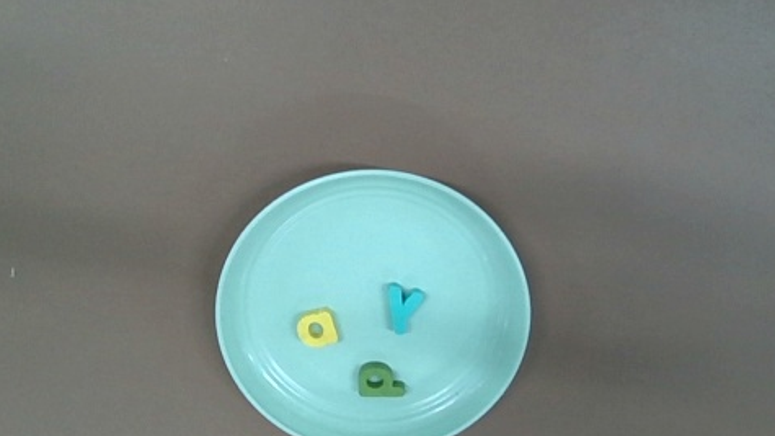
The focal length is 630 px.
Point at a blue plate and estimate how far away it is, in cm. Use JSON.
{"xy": [312, 307], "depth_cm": 41.5}
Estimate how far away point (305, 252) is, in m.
0.399
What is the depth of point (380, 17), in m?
0.356
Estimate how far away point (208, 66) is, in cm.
36.6
